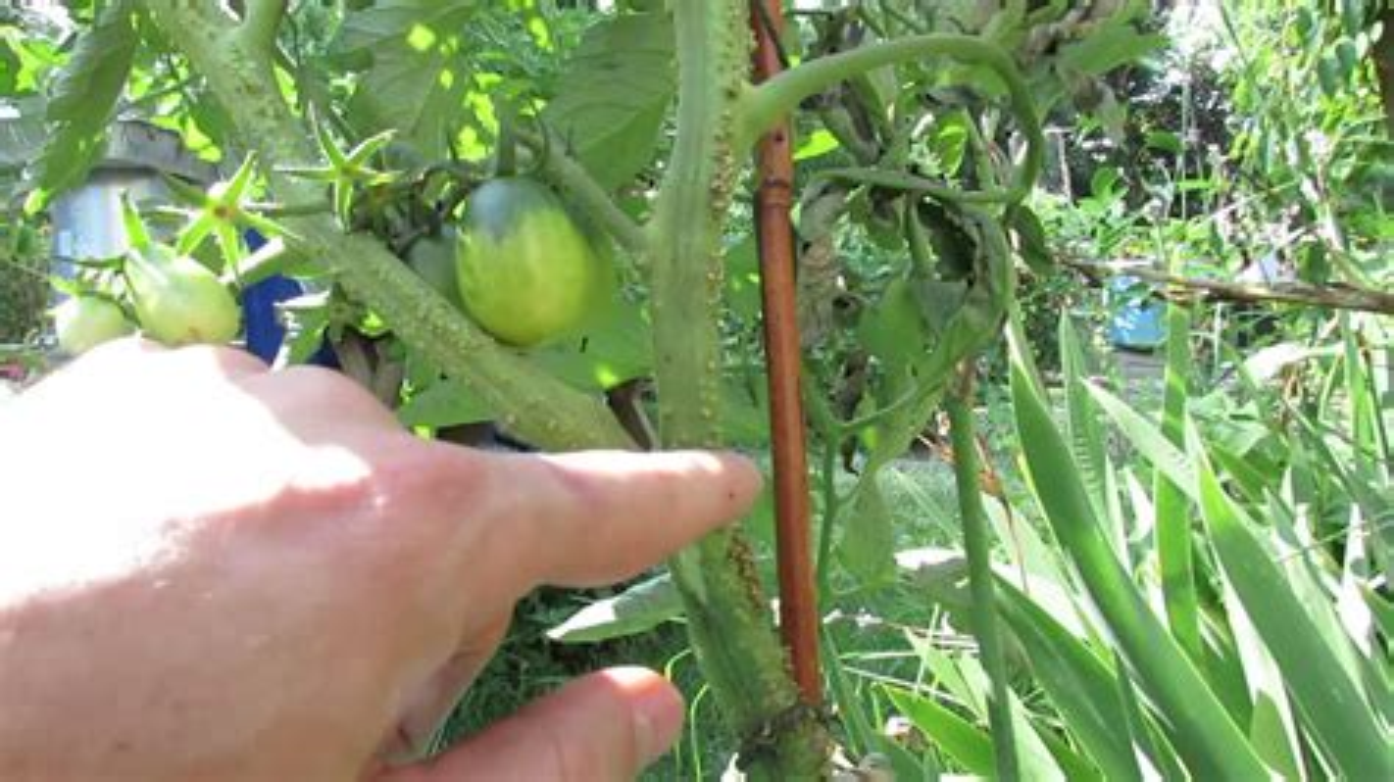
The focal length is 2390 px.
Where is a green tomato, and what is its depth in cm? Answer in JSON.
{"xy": [527, 266], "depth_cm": 69.8}
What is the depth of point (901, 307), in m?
0.824
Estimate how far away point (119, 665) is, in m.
0.582
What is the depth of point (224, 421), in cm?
63.9
